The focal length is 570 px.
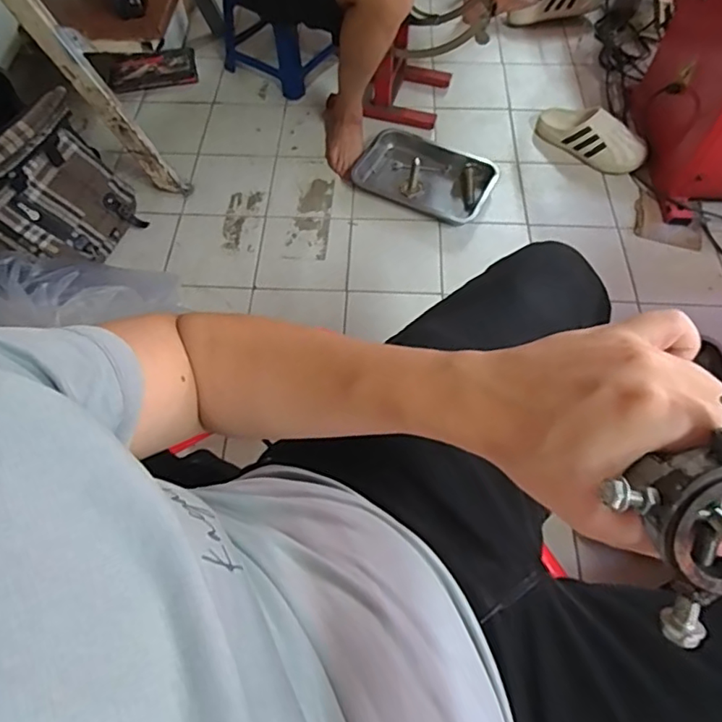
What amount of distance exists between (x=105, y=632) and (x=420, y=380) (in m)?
0.168

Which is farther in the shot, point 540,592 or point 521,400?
point 540,592

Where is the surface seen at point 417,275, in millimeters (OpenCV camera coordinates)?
(119, -189, 1187)

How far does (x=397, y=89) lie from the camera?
1.375 metres

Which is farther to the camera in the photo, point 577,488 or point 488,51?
point 488,51

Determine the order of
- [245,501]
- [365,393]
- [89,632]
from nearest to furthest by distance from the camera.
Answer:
1. [89,632]
2. [365,393]
3. [245,501]

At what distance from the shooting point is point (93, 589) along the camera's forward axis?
20.6 centimetres

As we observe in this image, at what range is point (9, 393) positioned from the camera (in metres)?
0.221

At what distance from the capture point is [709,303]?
3.666 feet

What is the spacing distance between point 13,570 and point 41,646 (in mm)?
25

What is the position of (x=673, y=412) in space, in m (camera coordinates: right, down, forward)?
(0.117, 0.017, 0.219)

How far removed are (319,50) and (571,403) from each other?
1.474m

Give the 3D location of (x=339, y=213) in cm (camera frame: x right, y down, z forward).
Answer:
(-4.8, -33.9, 124.4)

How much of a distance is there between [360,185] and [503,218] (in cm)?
32.9

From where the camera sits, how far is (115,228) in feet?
3.734

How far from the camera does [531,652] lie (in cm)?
40.7

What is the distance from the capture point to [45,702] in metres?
0.179

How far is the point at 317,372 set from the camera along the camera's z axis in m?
0.324

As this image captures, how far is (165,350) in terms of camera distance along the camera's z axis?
35.0 cm

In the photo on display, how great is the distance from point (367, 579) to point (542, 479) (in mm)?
140

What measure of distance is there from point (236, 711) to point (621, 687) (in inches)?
11.69

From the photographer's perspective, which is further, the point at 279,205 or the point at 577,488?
the point at 279,205

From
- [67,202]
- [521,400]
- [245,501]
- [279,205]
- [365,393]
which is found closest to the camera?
[521,400]
